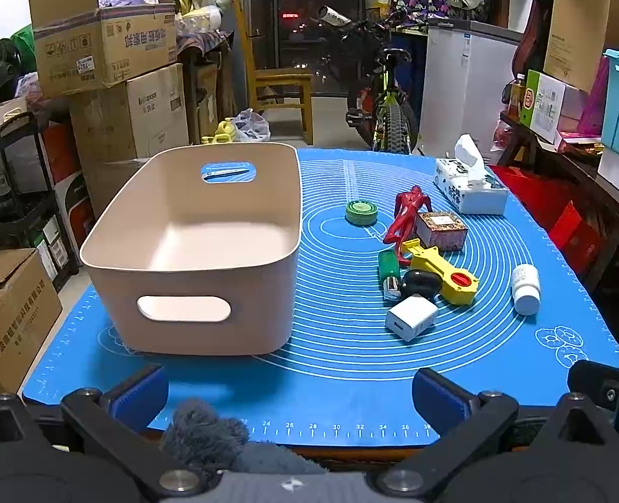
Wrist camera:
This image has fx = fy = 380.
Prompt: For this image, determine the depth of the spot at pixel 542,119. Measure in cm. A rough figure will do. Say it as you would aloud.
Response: One hundred seven centimetres

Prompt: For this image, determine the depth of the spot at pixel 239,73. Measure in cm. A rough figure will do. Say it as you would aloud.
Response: Two hundred six centimetres

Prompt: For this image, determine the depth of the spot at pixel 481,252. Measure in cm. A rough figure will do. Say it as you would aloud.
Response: Fifty-two centimetres

